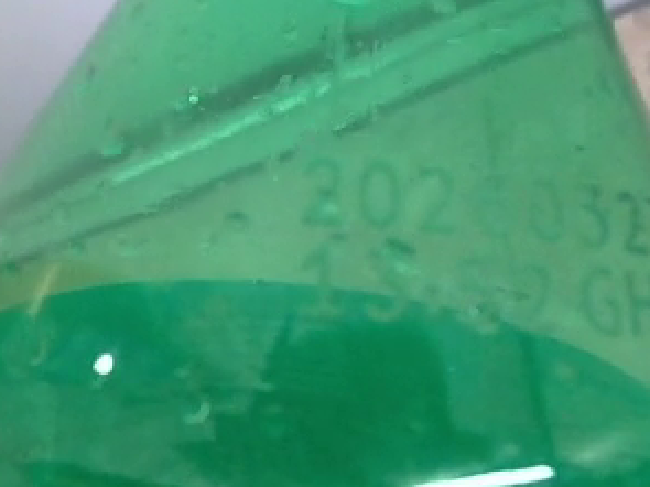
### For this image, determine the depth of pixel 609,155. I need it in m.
0.062 metres.

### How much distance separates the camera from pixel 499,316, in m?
0.053 metres.

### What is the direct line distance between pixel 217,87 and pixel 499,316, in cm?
2.4 centimetres.

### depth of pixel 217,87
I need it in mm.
59 millimetres.

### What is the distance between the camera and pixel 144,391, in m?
0.051 metres.

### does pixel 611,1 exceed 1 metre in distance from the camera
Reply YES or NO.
NO.

